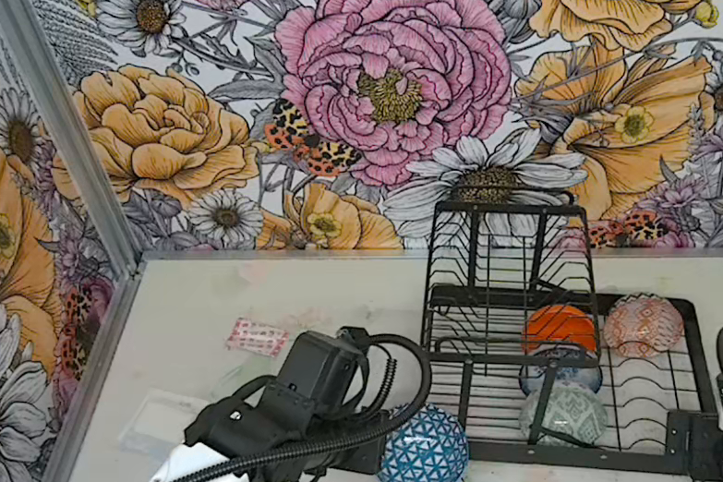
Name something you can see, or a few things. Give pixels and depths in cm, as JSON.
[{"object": "red patterned bowl", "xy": [641, 322], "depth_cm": 109.8}]
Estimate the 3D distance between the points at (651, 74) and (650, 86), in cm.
2.0
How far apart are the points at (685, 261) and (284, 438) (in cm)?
92.0
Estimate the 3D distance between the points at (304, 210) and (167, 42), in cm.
33.9
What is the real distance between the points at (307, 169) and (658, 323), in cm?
61.1
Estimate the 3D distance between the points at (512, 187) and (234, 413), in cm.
74.1
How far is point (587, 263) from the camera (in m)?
0.886
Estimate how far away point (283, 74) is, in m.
1.012
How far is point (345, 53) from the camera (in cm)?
99.2
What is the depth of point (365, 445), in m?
0.714
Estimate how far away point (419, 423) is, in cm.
85.1
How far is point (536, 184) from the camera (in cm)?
116.9
